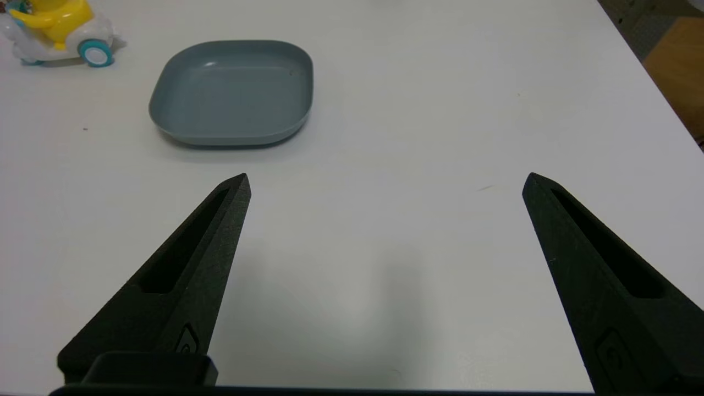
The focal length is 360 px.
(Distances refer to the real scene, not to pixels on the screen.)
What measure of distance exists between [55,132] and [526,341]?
0.393 metres

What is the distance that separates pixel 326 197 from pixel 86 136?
0.213 metres

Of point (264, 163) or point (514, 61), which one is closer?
point (264, 163)

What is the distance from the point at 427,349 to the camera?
0.208m

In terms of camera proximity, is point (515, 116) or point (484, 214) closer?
point (484, 214)

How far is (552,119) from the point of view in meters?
0.329

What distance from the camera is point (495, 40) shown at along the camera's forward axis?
1.331 ft

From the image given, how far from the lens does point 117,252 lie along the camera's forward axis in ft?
0.777

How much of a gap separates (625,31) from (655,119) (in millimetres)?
636

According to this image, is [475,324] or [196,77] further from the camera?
[196,77]

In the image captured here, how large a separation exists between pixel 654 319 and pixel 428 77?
1.077ft

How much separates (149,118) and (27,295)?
163 mm

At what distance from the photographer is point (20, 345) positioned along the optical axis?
7.94 inches

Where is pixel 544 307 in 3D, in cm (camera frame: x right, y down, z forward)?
(12.0, 6.8, 22.5)

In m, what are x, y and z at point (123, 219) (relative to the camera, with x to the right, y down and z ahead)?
(-0.165, 0.013, 0.252)

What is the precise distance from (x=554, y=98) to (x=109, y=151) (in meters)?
0.405

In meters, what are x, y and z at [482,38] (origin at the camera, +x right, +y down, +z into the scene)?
(0.146, -0.186, 0.406)

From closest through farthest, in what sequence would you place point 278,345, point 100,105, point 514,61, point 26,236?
point 278,345 → point 26,236 → point 100,105 → point 514,61

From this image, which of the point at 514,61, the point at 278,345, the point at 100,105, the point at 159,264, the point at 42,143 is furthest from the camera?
the point at 514,61

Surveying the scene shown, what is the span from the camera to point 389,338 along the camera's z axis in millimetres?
211

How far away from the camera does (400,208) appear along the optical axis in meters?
0.265

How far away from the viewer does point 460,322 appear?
0.217 meters

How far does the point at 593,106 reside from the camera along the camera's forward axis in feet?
1.124
